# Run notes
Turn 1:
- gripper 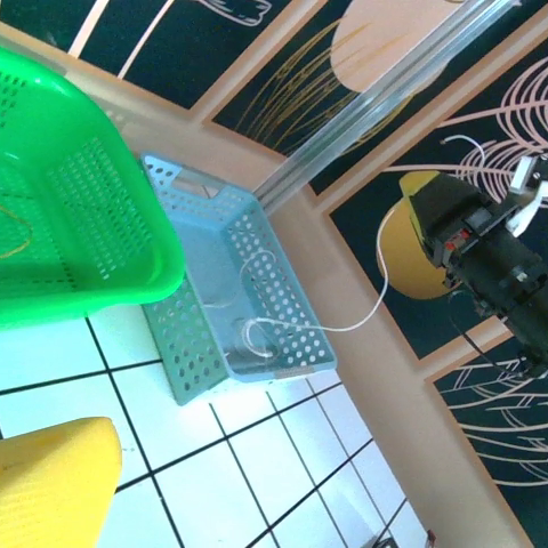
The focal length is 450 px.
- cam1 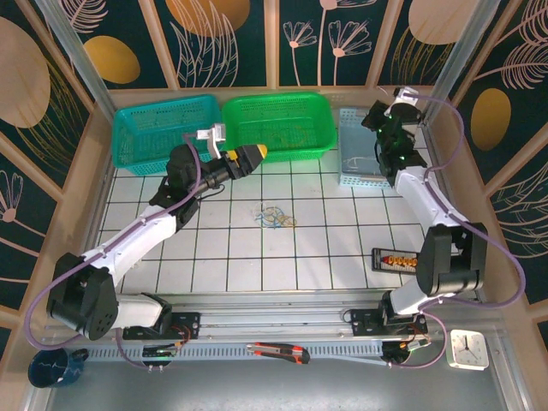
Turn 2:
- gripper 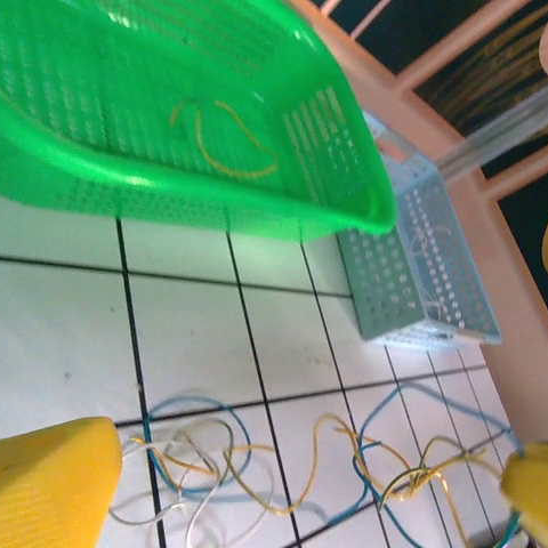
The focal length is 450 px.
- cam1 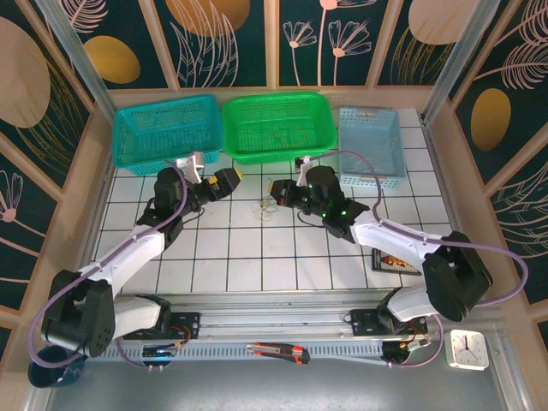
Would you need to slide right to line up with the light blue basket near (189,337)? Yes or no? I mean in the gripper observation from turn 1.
No
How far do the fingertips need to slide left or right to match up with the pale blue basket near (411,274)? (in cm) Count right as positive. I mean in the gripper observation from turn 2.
+7.4
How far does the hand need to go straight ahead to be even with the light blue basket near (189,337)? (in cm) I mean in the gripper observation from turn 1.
30.2
